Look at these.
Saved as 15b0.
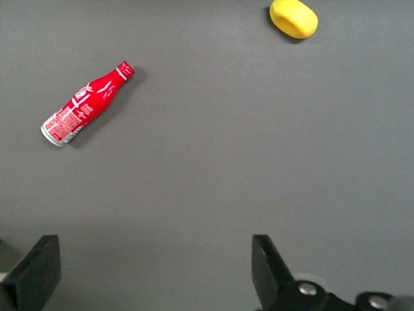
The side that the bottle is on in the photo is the left.
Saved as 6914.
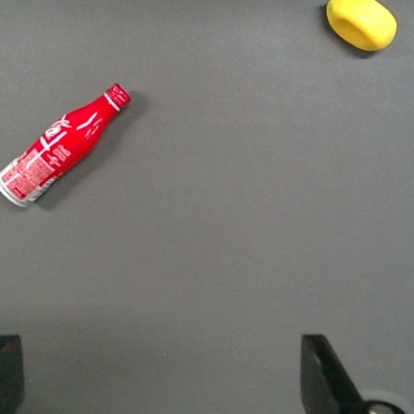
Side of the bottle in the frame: left.
